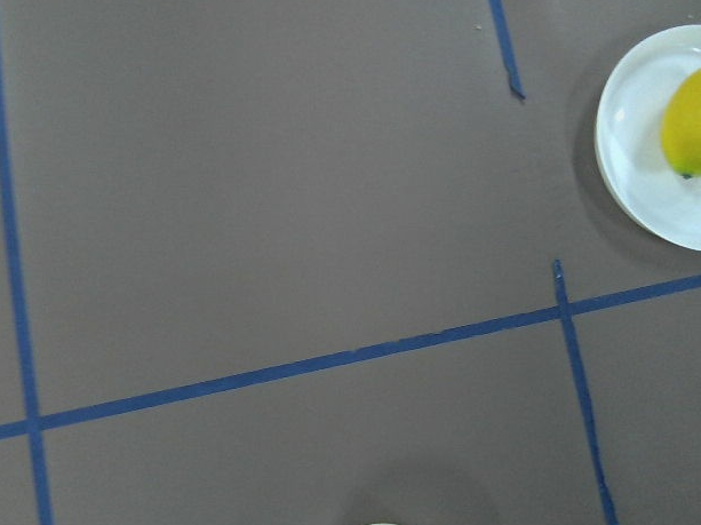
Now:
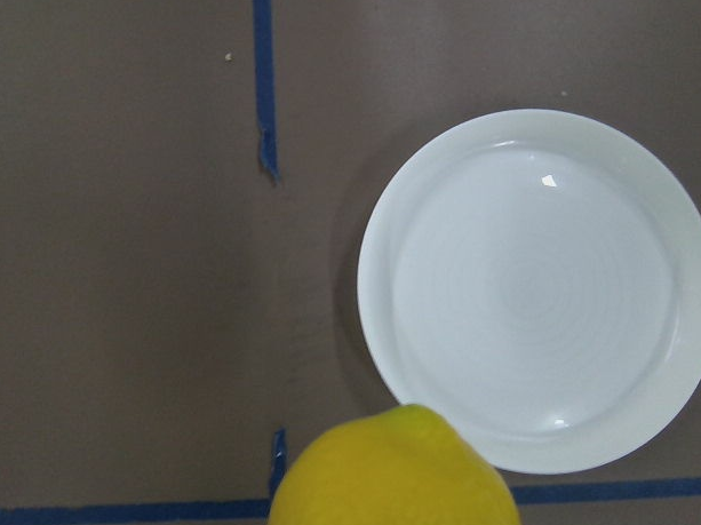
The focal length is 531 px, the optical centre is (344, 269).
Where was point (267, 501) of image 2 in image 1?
[558, 306]
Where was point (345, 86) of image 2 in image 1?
[554, 33]
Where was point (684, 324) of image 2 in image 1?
out of view
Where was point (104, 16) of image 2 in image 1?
[391, 10]
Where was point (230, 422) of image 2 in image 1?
[525, 259]
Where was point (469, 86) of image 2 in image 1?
[632, 22]
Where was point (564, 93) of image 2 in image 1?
[692, 18]
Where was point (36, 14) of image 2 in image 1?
[347, 15]
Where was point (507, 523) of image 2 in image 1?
out of view
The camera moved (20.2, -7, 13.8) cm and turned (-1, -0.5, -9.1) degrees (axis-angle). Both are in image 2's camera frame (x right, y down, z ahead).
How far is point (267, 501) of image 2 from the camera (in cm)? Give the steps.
In image 1: (558, 306)
Lens distortion: small
With the camera's turn undone = (558, 306) rotated by (1, 0.5, 9.1) degrees = (555, 331)
Parallax in x = 555 - 267 = 288 px
Pixels from centre = 555 - 344 = 211 px
Depth = (focal length × move right - pixels from centre × move ahead) / parallax = (531 × 20.2 - 211 × 13.8) / 288 = (10726.2 - 2911.8) / 288 = 7814.4 / 288 = 27.1 cm
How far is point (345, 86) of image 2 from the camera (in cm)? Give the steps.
In image 1: (554, 33)
Lens distortion: small
With the camera's turn undone = (554, 33) rotated by (1, 0.5, 9.1) degrees = (597, 58)
Parallax in x = 597 - 345 = 252 px
Pixels from centre = 597 - 344 = 253 px
Depth = (focal length × move right - pixels from centre × move ahead) / parallax = (531 × 20.2 - 253 × 13.8) / 252 = (10726.2 - 3491.4) / 252 = 7234.8 / 252 = 28.7 cm
